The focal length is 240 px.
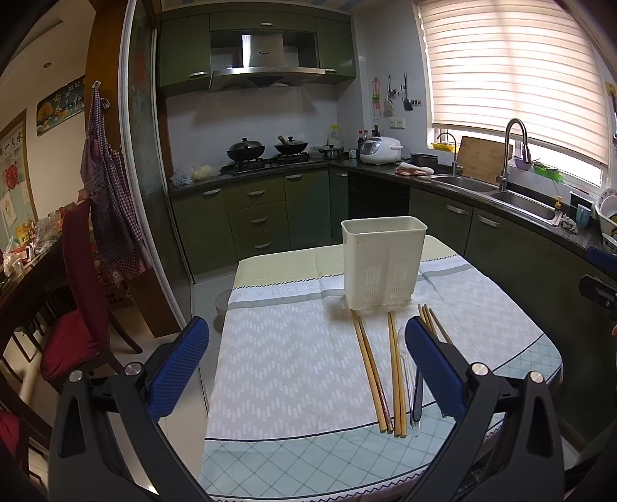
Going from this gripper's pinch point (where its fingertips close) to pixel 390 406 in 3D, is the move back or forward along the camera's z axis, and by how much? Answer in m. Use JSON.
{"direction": "forward", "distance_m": 0.125}

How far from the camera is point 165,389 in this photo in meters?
0.066

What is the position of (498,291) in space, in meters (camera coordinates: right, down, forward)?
(0.451, 0.088, 0.418)

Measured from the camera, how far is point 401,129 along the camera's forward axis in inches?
66.68

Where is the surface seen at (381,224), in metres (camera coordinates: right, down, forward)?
(0.138, -0.053, 0.420)

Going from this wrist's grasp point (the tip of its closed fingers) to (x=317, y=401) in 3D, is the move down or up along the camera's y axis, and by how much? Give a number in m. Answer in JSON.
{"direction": "down", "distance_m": 0.166}

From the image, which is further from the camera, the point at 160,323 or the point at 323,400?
the point at 160,323

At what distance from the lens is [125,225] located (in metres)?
0.896

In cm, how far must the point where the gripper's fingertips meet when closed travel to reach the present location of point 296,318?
31.6

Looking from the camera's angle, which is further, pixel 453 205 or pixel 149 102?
pixel 149 102

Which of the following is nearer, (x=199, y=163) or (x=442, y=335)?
(x=442, y=335)

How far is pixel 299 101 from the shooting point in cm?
207.3

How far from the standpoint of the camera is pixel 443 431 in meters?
0.202

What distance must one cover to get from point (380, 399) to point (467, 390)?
0.862 feet

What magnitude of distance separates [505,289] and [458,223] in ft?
1.260

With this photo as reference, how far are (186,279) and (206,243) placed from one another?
1.077ft

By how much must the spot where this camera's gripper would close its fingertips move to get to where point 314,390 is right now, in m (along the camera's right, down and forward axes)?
(0.012, 0.158, 0.164)

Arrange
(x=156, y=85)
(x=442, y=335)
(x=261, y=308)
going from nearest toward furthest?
(x=442, y=335), (x=261, y=308), (x=156, y=85)

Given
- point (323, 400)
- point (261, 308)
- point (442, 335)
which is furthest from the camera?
point (261, 308)

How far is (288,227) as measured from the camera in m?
1.998

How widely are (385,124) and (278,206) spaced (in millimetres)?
1225

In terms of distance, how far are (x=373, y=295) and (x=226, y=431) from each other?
336 millimetres

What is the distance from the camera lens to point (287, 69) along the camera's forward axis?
147.8cm

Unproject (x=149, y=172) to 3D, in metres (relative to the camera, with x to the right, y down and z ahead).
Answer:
(-0.903, -0.464, 1.090)

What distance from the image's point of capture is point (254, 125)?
6.558ft

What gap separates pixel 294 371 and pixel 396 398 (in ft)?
0.512

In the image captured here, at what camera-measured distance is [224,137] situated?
1.930 meters
